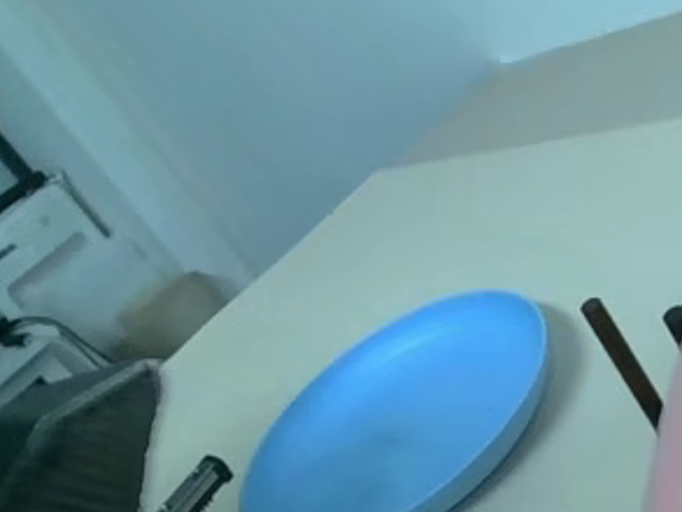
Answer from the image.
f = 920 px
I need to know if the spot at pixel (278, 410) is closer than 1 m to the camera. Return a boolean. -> true
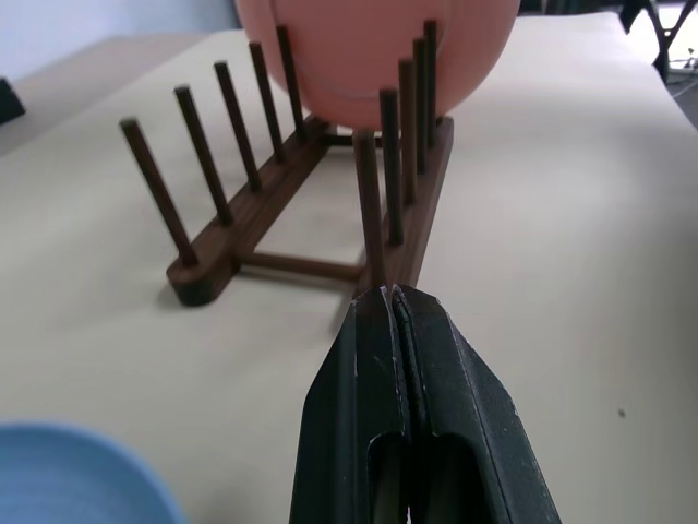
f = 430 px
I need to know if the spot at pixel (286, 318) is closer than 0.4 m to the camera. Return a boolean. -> true
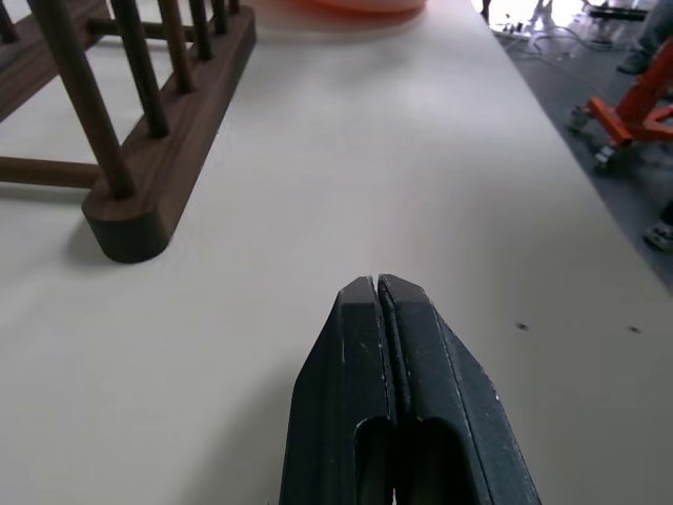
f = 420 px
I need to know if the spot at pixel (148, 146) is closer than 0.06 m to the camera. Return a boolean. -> false
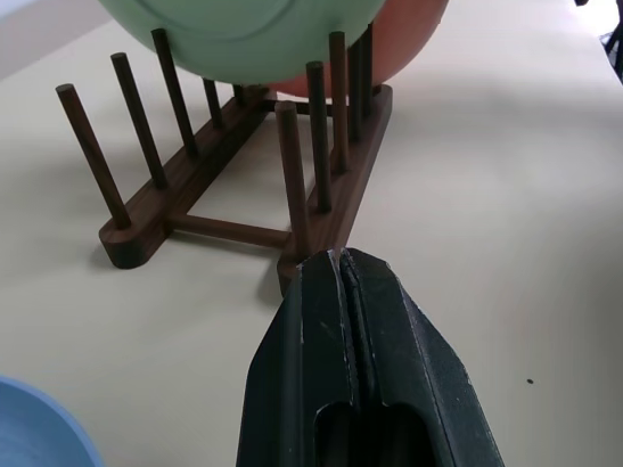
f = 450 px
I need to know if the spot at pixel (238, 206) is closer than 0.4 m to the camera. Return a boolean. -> true
